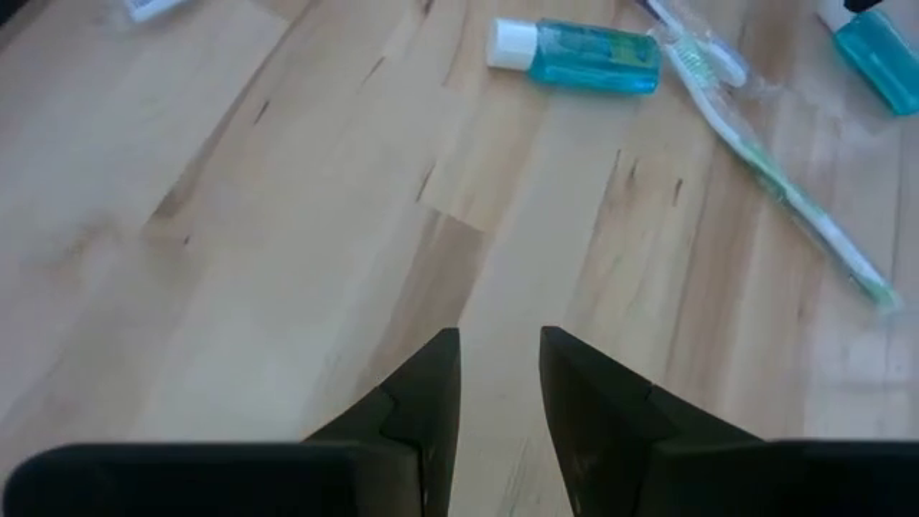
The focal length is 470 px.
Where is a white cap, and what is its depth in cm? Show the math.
Location: (514, 33)
Edges: (488, 41), (535, 47)
Size in pixels = √((535 - 488)² + (47 - 41)²) = 47 px
Physical size ≈ 2.3 cm
Depth = focal length × physical size / size in pixels = 470 × 2.3 / 47 = 23.0 cm
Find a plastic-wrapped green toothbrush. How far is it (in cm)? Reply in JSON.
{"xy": [684, 52], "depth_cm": 26.0}
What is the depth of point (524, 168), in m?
0.23
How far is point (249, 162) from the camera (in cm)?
20.0
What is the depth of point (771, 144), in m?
0.27
